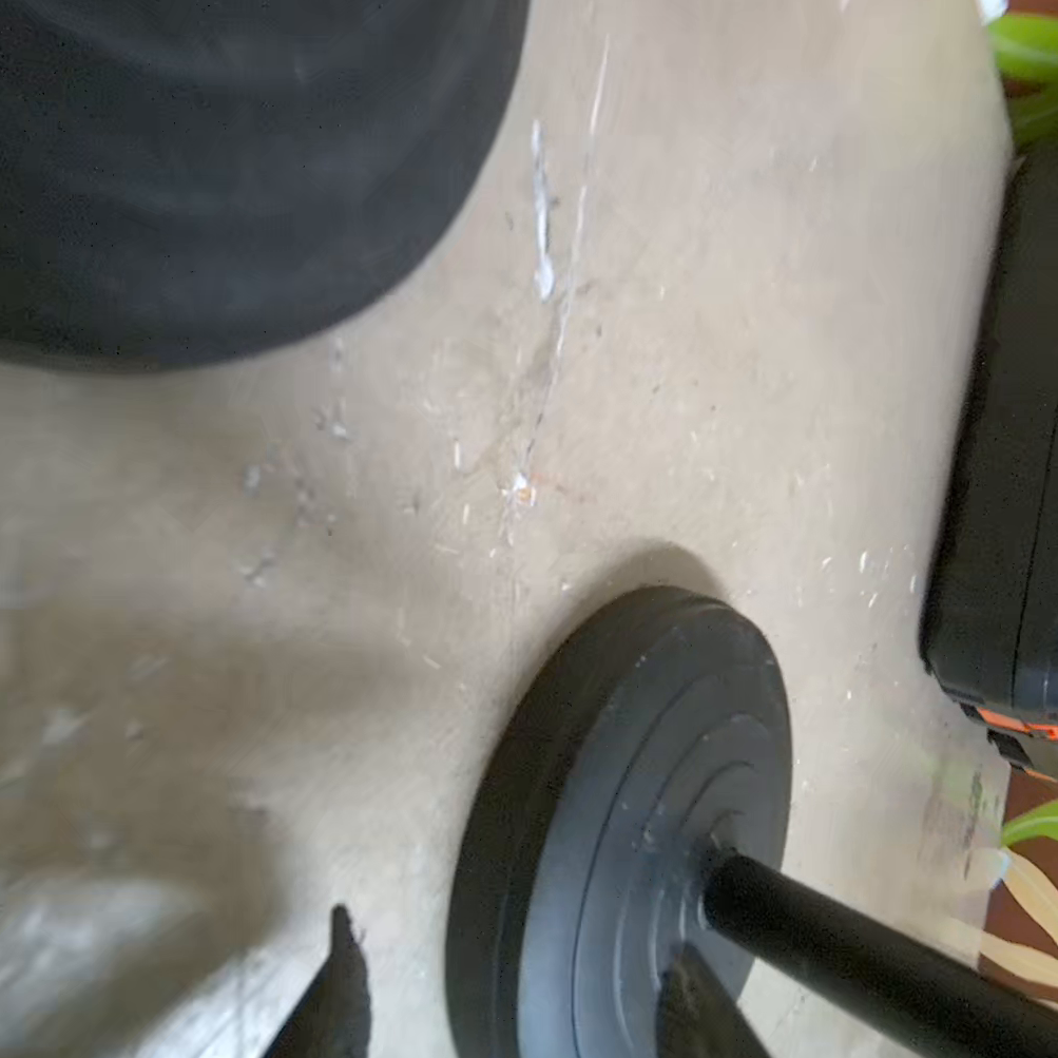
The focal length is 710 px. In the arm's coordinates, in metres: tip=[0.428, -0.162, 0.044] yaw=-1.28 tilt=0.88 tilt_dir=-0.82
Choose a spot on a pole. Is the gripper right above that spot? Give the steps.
Pole: pixel (1052, 1052)
Where the gripper would land: (391, 906)
Offset right in the picture: about 0.059 m
Offset up in the picture: about -0.015 m
Picture right, in the arm's axes = (cos(yaw), sin(yaw)) = (cos(-1.28), sin(-1.28)) = (0.287, -0.958)
Picture up, in the arm's axes = (-sin(yaw), cos(yaw)) = (0.958, 0.287)
Move = offset right * picture right + offset up * picture up = 0.059 * (0.287, -0.958) + (-0.015) * (0.958, 0.287) = (0.003, -0.061) m
New position = tip + move = (0.428, -0.162) + (0.003, -0.061) = (0.431, -0.223) m
Distance to move = sqrt(0.003^2 + (-0.061)^2) = 0.061 m
Lined up (within 0.02 m)? 0.061 >= 0.02, so no
